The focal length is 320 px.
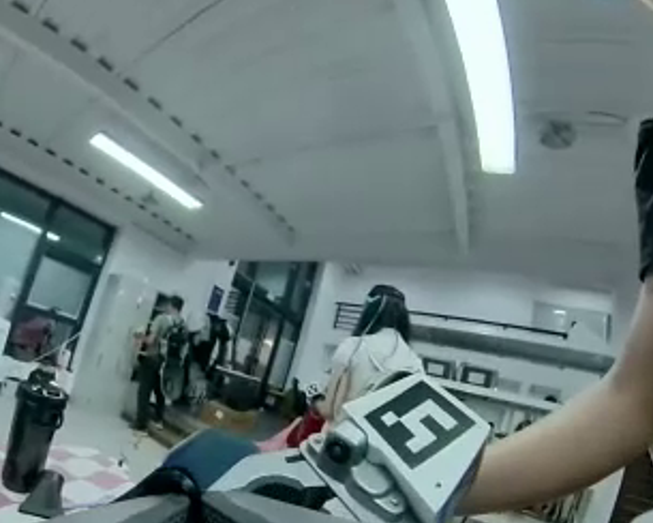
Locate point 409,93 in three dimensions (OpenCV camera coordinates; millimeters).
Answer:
(558, -1030, 2084)

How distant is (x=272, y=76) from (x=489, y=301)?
3.73m

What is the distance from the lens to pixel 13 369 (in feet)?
7.28

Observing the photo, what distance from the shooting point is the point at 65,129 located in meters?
2.49

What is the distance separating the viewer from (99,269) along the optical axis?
356.4 centimetres

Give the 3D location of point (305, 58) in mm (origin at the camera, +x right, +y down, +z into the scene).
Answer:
(-53, -1235, 1950)

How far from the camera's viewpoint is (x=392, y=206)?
3263 mm

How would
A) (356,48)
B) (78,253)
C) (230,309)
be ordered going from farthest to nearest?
1. (230,309)
2. (78,253)
3. (356,48)

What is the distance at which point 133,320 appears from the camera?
352.0 centimetres

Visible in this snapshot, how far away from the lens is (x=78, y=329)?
3149 millimetres

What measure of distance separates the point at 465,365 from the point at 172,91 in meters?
3.06

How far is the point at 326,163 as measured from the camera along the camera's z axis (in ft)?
9.44

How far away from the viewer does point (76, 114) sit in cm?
232.7

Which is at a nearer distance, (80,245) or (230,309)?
(80,245)

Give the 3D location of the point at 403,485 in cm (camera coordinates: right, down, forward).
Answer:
(5.4, 12.3, 16.9)

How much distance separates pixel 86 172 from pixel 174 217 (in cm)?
127.8

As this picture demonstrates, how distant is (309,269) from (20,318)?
4431 millimetres

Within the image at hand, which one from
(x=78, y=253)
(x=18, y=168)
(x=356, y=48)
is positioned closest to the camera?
(x=356, y=48)

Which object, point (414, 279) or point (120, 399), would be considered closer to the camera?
point (120, 399)

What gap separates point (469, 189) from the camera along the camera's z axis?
109.77 inches

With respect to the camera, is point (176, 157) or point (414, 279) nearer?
point (176, 157)

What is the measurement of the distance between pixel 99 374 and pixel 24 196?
244.4cm

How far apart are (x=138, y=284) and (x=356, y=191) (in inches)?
111.83
